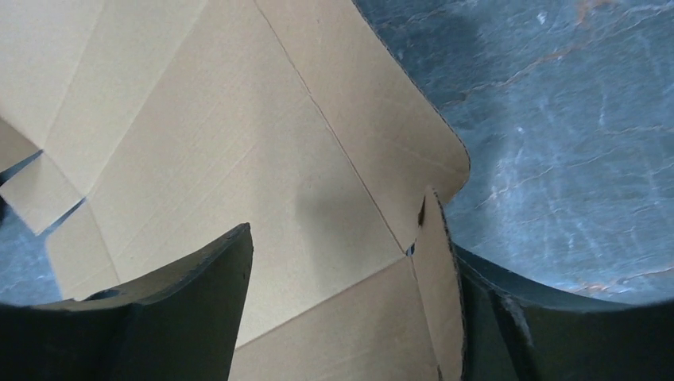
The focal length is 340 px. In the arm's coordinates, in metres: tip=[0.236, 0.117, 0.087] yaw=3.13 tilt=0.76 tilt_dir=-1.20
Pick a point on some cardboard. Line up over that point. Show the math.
Cardboard: at (216, 114)
Where the gripper would land: (364, 203)
Offset right in the picture: about -0.104 m
Offset up in the picture: about 0.052 m
Picture right, in the arm's axes = (cos(yaw), sin(yaw)) = (cos(3.13), sin(3.13)) = (-1.000, 0.012)
Picture up, in the arm's axes = (-sin(yaw), cos(yaw)) = (-0.012, -1.000)
Move = offset right * picture right + offset up * picture up = -0.104 * (-1.000, 0.012) + 0.052 * (-0.012, -1.000) = (0.103, -0.053) m
New position = tip + move = (0.236, 0.117) + (0.103, -0.053) = (0.339, 0.064) m
Distance to move = sqrt(0.103^2 + (-0.053)^2) = 0.116 m
Lined up before moving (within 0.02 m)? 0.116 >= 0.02, so no
